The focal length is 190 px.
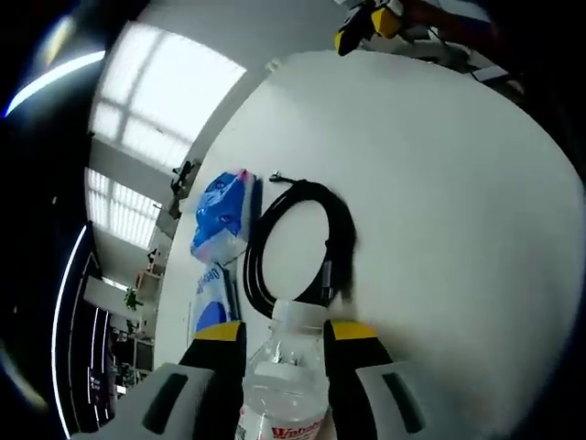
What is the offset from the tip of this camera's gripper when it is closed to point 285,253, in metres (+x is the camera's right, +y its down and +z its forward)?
(-0.001, -0.029, 0.066)

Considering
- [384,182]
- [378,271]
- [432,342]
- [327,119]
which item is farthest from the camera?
[327,119]

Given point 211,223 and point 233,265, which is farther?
point 233,265

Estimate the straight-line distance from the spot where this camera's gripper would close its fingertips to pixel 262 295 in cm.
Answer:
6.1

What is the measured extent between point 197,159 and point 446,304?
265.5 centimetres

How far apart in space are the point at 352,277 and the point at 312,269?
0.125 ft

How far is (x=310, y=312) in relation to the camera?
0.10m

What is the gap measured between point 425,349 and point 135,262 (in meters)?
5.63

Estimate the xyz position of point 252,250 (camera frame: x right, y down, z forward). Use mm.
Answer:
(-42, 21, 218)

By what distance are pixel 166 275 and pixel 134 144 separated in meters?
2.29

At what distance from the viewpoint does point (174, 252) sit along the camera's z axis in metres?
0.77

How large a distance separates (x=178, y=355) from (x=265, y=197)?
1.383 feet

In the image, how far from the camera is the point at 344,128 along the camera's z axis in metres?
0.20

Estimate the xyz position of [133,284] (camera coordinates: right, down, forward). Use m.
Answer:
(-4.751, 1.599, 4.327)

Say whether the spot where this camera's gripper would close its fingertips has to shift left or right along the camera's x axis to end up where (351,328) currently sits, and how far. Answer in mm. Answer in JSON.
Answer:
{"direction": "right", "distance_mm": 35}

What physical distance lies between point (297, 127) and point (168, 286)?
720 mm

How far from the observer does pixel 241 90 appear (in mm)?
1559

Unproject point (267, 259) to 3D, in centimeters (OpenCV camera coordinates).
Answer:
(-2.3, 3.0, 20.8)

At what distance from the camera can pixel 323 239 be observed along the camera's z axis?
0.16 m

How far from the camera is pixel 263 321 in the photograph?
0.18m

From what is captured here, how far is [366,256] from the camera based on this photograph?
0.413 feet

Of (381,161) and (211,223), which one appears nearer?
(381,161)

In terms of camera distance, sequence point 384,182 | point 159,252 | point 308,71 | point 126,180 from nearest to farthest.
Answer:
point 384,182 → point 308,71 → point 126,180 → point 159,252

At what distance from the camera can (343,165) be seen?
0.576ft

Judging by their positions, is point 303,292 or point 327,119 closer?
point 303,292

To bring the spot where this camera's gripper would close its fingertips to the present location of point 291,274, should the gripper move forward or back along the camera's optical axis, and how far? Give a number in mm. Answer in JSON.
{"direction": "forward", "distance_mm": 47}

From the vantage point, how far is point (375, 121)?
6.37 inches
